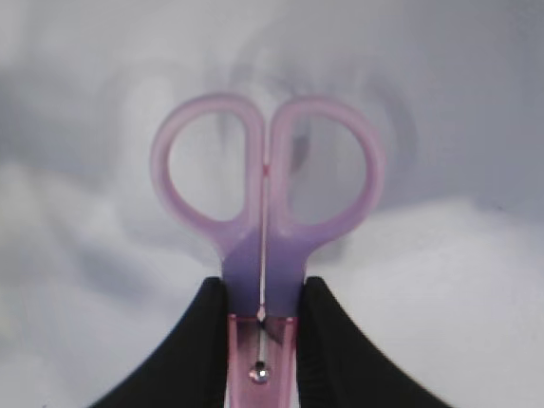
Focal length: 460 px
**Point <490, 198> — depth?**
12.2 cm.

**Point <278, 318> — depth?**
11.5 cm.

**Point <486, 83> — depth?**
11.1 cm.

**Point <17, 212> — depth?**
14.3 cm.

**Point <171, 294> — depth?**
14.7 cm.

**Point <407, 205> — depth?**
12.5 cm.

